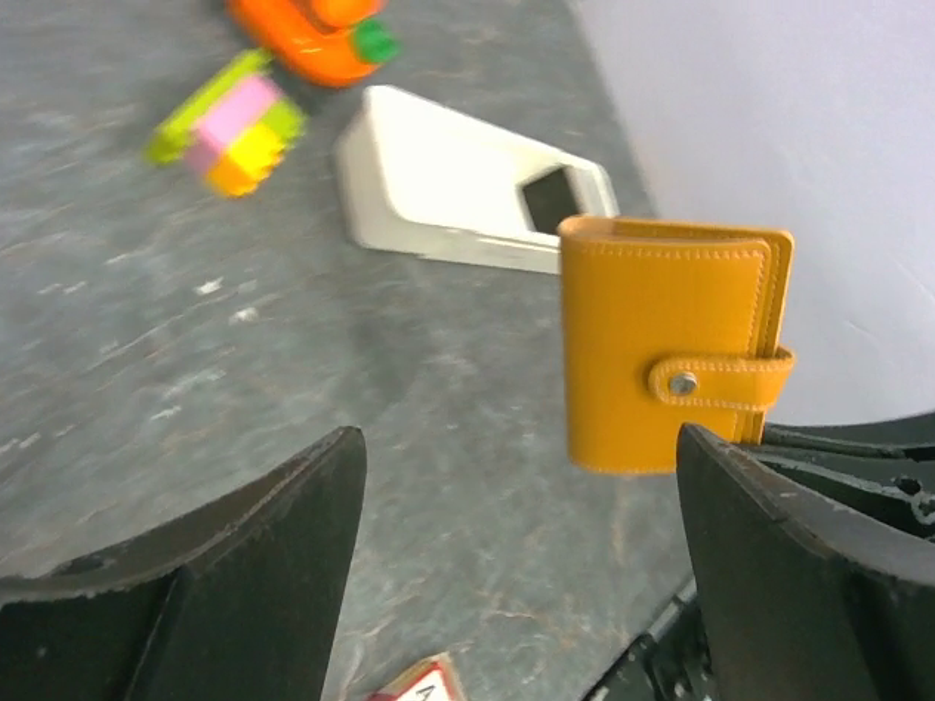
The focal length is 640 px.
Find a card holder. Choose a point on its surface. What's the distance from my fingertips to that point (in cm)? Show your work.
Where the fingertips would meet: pixel (518, 437), depth ≈ 14.9 cm
Card holder: pixel (670, 284), depth ≈ 21.8 cm
Forward = object depth - fingertip depth = 21.8 - 14.9 = 6.9 cm
Right of the fingertips ≈ 5.1 cm
Down from the fingertips ≈ -4.3 cm
Straight-line distance = sqrt(forward^2 + right^2 + down^2) = sqrt(6.9^2 + 5.1^2 + (-4.3)^2) = 9.6 cm
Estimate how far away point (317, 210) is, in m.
0.430
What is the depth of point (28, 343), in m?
0.289
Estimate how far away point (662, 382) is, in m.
0.235
